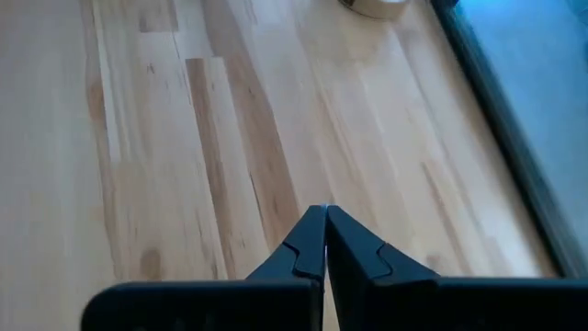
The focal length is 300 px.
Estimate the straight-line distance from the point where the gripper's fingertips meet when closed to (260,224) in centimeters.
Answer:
21.4

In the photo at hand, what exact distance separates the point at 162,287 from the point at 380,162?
1.187ft

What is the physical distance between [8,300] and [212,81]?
27.2 cm

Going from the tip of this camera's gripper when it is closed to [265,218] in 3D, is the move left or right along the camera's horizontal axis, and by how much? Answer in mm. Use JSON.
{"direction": "left", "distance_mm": 45}

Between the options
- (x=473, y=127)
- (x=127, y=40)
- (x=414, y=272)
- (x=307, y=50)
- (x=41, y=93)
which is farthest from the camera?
(x=473, y=127)

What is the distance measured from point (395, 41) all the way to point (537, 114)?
0.893 ft

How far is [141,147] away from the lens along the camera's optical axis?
1.001ft

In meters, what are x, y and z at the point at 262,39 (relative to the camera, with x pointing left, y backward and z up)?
(0.047, -0.386, 0.165)

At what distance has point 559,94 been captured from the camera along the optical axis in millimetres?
519

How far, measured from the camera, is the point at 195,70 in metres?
0.35

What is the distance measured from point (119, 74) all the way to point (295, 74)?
202 mm

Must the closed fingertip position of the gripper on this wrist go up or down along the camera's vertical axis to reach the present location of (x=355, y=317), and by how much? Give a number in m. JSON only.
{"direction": "down", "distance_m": 0.017}

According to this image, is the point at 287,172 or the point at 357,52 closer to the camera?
the point at 287,172

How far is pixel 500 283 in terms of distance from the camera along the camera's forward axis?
1.37 inches

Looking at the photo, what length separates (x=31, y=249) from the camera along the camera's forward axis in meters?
0.26

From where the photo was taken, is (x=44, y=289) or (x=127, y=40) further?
(x=127, y=40)

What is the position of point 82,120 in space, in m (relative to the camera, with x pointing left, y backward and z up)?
(0.220, -0.298, 0.046)

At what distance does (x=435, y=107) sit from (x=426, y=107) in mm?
15

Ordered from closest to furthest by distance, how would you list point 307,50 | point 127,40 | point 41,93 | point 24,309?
point 24,309
point 41,93
point 127,40
point 307,50

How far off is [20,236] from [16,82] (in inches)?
6.09

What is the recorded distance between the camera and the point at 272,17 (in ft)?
1.32

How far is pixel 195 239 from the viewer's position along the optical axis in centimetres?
29.2

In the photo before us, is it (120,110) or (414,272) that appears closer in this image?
(414,272)

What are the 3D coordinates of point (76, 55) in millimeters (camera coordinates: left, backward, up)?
(239, -317, 119)

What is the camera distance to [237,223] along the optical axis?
307 millimetres

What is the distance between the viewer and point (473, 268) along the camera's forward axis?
1.193 feet

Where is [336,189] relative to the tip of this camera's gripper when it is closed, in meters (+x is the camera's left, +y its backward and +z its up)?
(-0.034, -0.239, -0.009)
